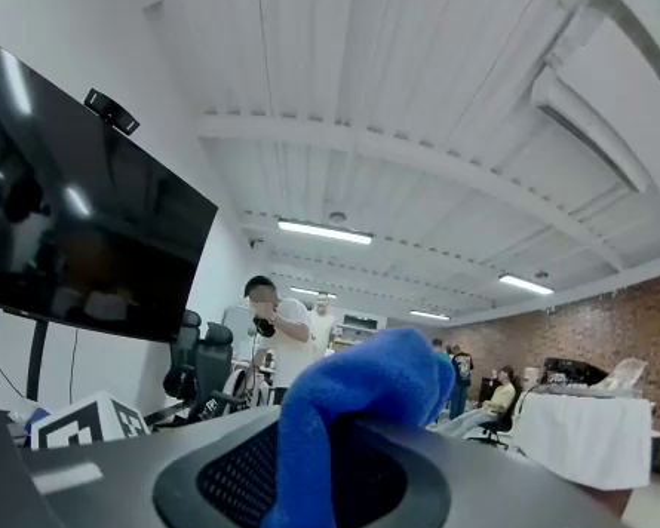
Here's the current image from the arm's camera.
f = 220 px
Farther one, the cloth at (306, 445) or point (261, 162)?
Point (261, 162)
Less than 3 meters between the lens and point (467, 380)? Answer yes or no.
No
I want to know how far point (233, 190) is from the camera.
Approximately 2.90 meters
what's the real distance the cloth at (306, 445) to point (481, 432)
Approximately 4.04 meters
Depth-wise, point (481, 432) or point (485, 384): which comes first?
Point (481, 432)
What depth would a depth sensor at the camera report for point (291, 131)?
Approximately 1.81 meters
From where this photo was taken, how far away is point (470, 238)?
Approximately 2.97 meters
